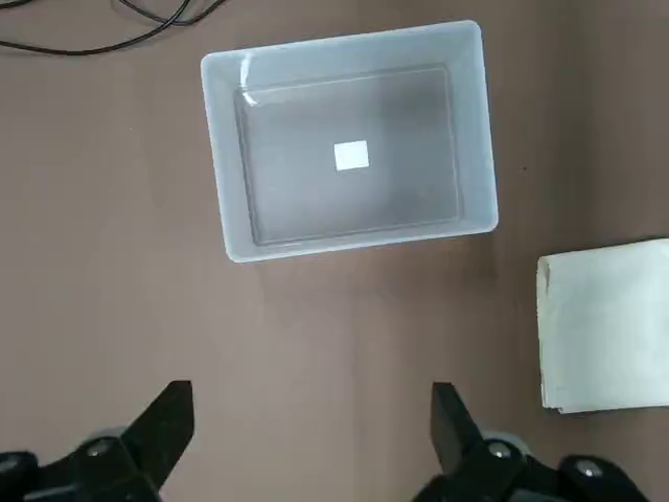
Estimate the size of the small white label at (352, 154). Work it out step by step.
Physical span ~ 4.4 cm
Opposite edges: (336, 157), (367, 153)
Apparent span = sqrt((367 - 336)**2 + (157 - 153)**2) = 31 px
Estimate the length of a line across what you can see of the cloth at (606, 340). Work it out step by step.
Physical span ~ 22.9 cm
Opposite edges: (601, 249), (610, 408)
Apparent span = sqrt((610 - 601)**2 + (408 - 249)**2) = 159 px
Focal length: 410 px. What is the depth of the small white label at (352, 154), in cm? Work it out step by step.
Depth = focal length * physical span / apparent span = 410 * 4.4 / 31 = 58.2 cm
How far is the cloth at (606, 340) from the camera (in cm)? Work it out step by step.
Depth = focal length * physical span / apparent span = 410 * 22.9 / 159 = 59.1 cm
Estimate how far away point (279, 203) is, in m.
0.577
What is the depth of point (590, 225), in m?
0.572
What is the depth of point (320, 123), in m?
0.567
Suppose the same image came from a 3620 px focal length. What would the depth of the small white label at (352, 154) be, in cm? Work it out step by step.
Depth = focal length * physical span / apparent span = 3620 * 4.4 / 31 = 513.8 cm
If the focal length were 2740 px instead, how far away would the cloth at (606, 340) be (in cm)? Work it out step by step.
Depth = focal length * physical span / apparent span = 2740 * 22.9 / 159 = 394.6 cm
